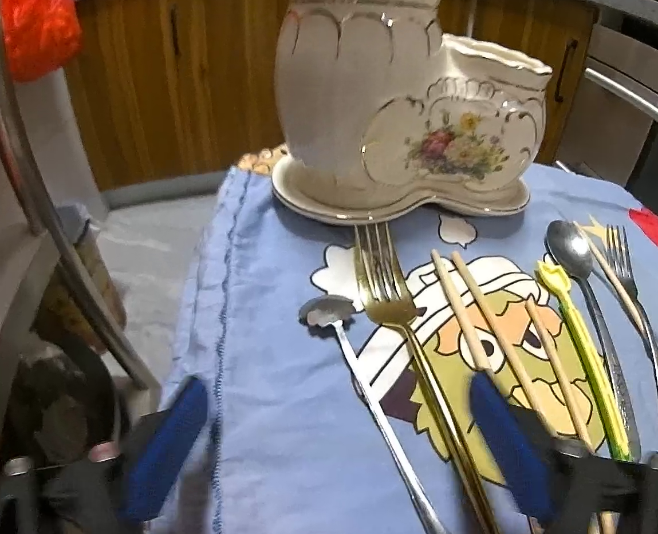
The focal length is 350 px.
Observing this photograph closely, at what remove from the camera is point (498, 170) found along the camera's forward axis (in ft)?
0.63

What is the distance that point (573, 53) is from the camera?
48.7 centimetres

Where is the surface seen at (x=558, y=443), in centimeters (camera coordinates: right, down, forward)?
(5.6, 4.3, 6.5)

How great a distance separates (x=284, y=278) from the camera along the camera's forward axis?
19.1cm

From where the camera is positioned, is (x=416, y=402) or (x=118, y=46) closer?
(x=416, y=402)

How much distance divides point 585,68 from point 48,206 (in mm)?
883

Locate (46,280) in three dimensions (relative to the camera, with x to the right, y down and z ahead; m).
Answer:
(-0.297, 0.010, 0.283)

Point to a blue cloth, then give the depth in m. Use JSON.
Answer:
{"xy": [283, 477], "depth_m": 0.115}

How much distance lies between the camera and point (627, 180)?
1.463 ft

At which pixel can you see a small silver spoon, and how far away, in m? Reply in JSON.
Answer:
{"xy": [380, 419], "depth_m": 0.133}

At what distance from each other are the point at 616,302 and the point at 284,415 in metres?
0.23

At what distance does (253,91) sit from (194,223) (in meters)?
0.44

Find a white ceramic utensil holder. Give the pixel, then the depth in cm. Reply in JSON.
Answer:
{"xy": [397, 93], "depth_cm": 14.9}

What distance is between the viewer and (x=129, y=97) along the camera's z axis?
82.5cm

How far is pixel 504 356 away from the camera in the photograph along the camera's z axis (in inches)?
6.28

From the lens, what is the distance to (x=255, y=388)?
14.2 centimetres

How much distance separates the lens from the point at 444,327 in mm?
171

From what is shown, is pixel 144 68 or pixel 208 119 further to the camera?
pixel 208 119

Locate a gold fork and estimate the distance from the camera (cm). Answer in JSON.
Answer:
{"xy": [414, 351], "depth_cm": 15.3}
